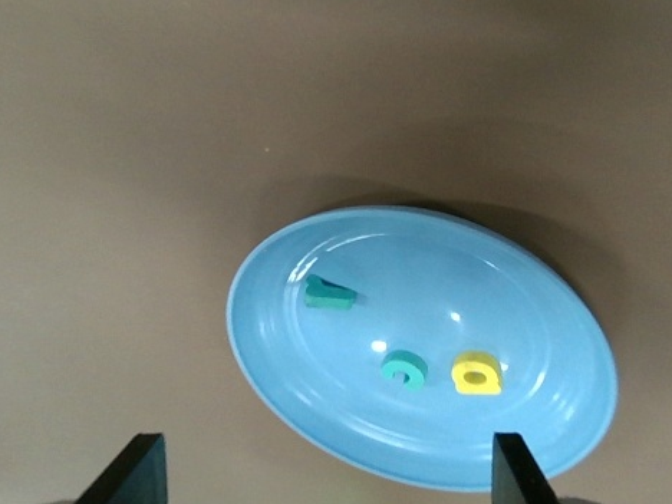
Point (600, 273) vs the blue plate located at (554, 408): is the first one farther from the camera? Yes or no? no
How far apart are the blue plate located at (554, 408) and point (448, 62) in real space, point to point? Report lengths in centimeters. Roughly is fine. about 18 cm
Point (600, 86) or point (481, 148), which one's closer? point (600, 86)
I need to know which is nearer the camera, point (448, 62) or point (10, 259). point (448, 62)
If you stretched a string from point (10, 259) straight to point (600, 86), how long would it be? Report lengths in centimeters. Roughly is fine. about 37 cm
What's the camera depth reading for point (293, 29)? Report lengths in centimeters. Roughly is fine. about 22 cm
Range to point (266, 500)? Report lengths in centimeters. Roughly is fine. about 48 cm
